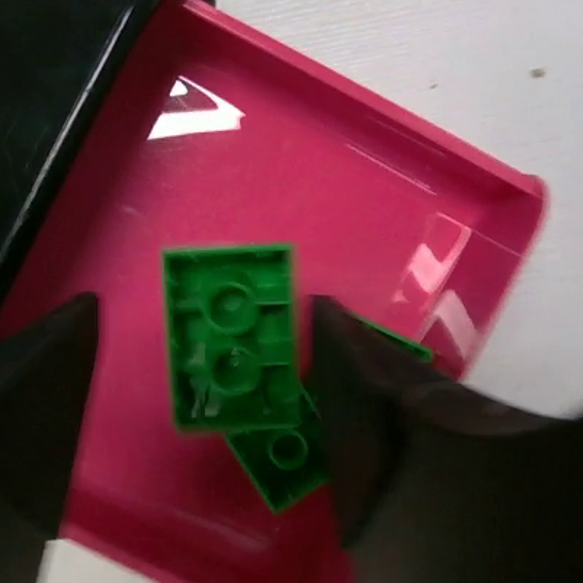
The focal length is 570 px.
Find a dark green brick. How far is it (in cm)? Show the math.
Location: (227, 330)
Edge pixels: (225, 249), (238, 429)
Size in pixels = √((238 - 225)² + (429 - 249)²) = 180 px
Actual size ≈ 4.5 cm
Depth = focal length · actual size / size in pixels = 570 · 4.5 / 180 = 14.2 cm
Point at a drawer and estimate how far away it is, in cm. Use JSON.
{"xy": [351, 194], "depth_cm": 20.3}
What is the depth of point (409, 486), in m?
0.07
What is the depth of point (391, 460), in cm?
7.1
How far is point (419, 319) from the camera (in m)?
0.20
